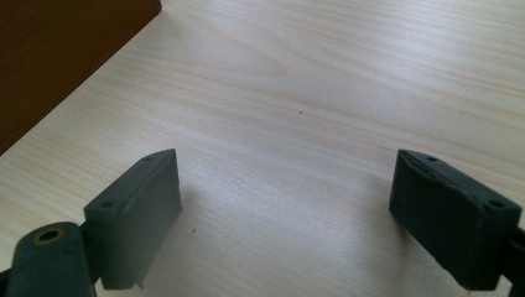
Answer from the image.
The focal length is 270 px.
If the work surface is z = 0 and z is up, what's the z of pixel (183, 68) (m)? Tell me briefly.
Its height is 0.000 meters.
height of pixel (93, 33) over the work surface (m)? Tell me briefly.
Its height is 0.019 meters.
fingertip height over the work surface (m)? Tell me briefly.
I'd estimate 0.027 meters.
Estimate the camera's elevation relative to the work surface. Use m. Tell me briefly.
The camera is at 0.128 meters.
